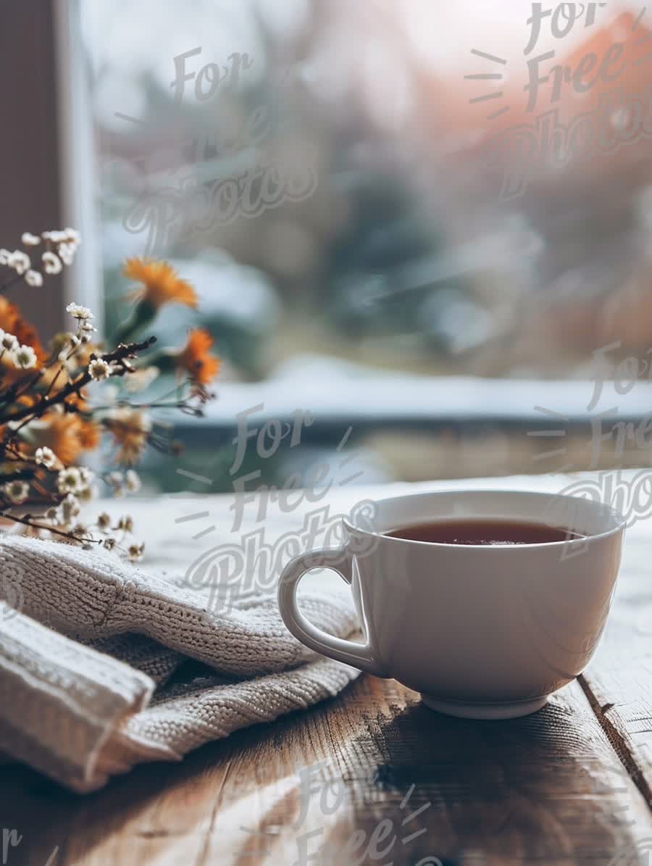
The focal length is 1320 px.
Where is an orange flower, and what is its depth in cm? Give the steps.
Pixel: (159, 283)
Edge pixels: (124, 264), (196, 304)
Apparent span = sqrt((196 - 124)^2 + (304 - 264)^2) = 82 px
Real span ≈ 4.2 cm
Distance from the camera = focal length * real span / apparent span = 1320 * 4.2 / 82 = 67.6 cm
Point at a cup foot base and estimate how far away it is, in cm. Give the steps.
Pixel: (484, 709)
Edge pixels: (425, 705), (544, 706)
Apparent span = sqrt((544 - 425)^2 + (706 - 705)^2) = 119 px
Real span ≈ 4.3 cm
Distance from the camera = focal length * real span / apparent span = 1320 * 4.3 / 119 = 47.7 cm
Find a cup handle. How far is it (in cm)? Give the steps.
Pixel: (306, 627)
Edge pixels: (297, 556), (368, 673)
Apparent span = sqrt((368 - 297)^2 + (673 - 556)^2) = 137 px
Real span ≈ 5.1 cm
Distance from the camera = focal length * real span / apparent span = 1320 * 5.1 / 137 = 49.1 cm
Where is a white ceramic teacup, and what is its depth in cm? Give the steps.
Pixel: (471, 600)
Edge pixels: (282, 613), (611, 592)
Apparent span = sqrt((611 - 282)^2 + (613 - 592)^2) = 330 px
Real span ≈ 11.6 cm
Distance from the camera = focal length * real span / apparent span = 1320 * 11.6 / 330 = 46.4 cm
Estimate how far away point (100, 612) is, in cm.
48.3
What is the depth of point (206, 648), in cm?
49.0
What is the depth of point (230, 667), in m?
0.493
